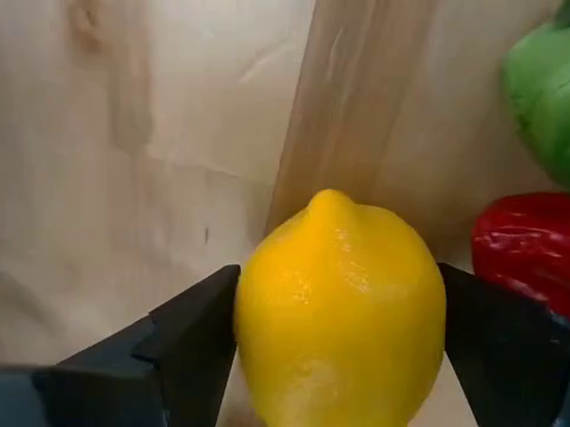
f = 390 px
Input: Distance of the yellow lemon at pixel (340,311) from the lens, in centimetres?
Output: Roughly 7.3 centimetres
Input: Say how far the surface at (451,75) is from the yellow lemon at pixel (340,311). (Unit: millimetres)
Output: Roughly 61 millimetres
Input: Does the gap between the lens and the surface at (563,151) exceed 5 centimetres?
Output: Yes
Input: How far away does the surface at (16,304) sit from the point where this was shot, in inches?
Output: Roughly 5.4 inches
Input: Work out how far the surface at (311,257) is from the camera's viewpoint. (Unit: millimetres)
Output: Roughly 77 millimetres
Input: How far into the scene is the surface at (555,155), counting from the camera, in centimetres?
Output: Roughly 7.2 centimetres
